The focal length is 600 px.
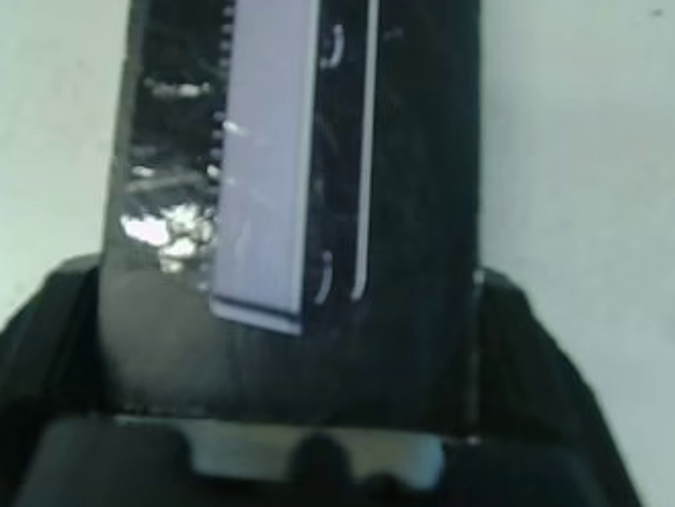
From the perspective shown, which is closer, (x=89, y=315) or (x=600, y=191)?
(x=89, y=315)

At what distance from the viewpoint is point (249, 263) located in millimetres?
90

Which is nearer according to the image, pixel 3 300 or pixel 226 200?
pixel 226 200

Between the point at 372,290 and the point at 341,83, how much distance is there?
0.034 metres

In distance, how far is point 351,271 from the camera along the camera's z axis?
0.296ft

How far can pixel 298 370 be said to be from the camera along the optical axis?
85 millimetres

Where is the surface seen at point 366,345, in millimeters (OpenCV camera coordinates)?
(4, 13, 87)

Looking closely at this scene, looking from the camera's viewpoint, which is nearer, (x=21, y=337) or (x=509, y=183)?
(x=21, y=337)

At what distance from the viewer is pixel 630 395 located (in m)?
0.149

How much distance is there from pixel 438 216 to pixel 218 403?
0.043 m

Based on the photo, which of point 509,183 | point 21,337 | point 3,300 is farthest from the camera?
point 509,183

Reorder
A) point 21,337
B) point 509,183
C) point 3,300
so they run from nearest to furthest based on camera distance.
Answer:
1. point 21,337
2. point 3,300
3. point 509,183

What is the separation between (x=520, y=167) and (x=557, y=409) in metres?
0.092

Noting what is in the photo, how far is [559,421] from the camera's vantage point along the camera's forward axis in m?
0.079

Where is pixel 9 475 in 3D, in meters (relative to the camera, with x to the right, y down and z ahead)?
(-0.038, 0.026, 0.065)

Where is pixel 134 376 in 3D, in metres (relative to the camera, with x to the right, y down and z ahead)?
(-0.029, 0.018, 0.084)

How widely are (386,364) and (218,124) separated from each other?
46 millimetres

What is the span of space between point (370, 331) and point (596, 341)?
0.086 m

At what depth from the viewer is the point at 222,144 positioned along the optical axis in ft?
0.314

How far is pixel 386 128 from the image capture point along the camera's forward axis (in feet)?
0.322

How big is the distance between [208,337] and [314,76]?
0.045 meters

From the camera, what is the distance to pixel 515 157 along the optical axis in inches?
6.38

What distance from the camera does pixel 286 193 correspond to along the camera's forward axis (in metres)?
0.093
